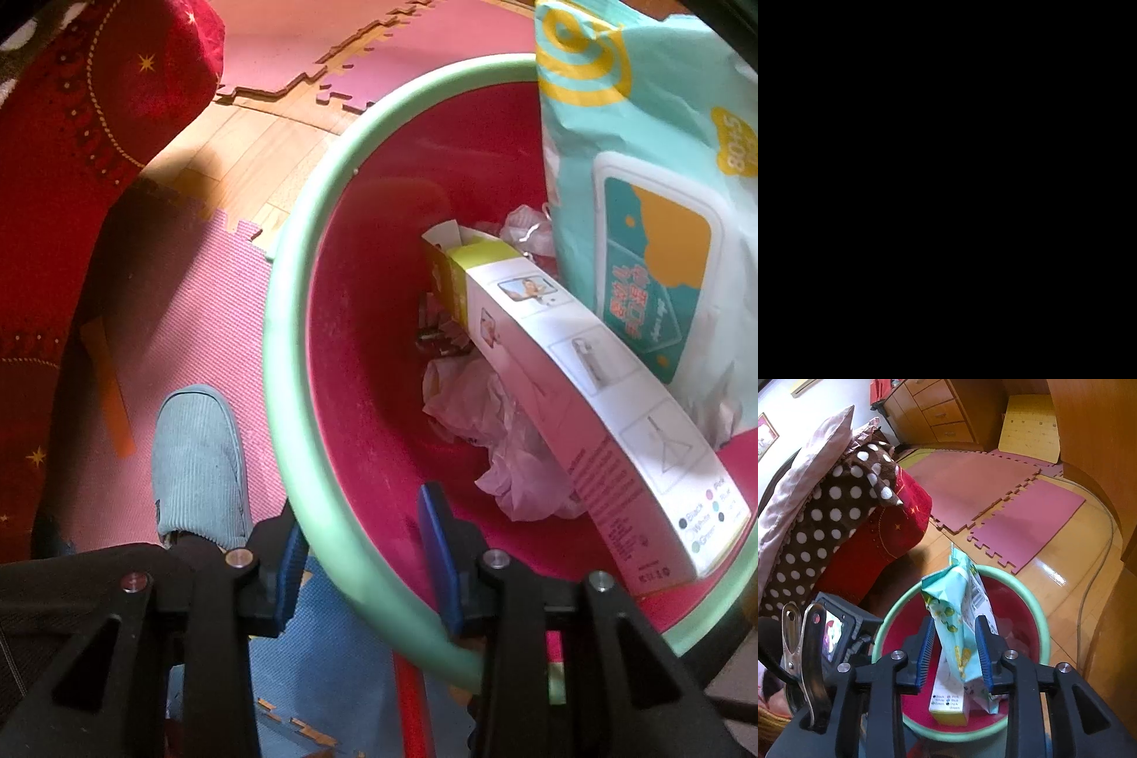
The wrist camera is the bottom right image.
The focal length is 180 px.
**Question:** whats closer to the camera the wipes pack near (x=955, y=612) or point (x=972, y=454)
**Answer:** wipes pack near (x=955, y=612)

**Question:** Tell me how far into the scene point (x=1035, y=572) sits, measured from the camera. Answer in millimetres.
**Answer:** 482

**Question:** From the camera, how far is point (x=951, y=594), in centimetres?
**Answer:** 17

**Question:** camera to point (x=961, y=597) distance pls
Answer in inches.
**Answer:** 7

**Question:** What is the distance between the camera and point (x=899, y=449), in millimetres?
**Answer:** 1949

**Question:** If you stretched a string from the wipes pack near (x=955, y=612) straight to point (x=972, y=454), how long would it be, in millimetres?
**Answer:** 1212

